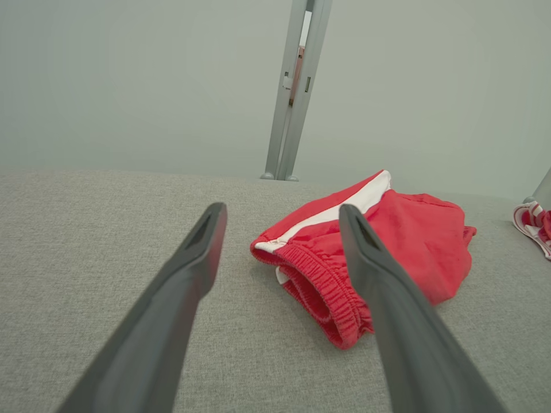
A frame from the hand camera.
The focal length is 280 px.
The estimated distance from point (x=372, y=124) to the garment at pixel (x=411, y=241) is 54.4 centimetres.
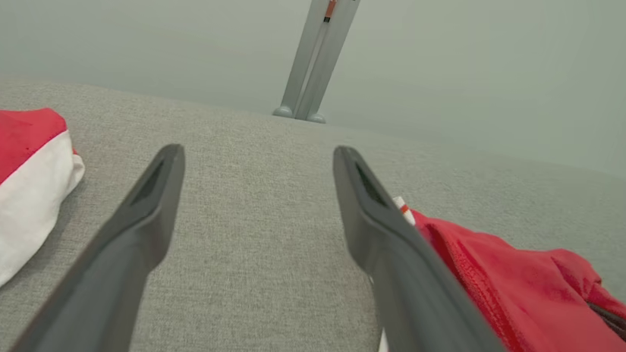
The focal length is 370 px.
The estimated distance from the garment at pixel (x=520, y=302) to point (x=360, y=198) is 20.8 centimetres.
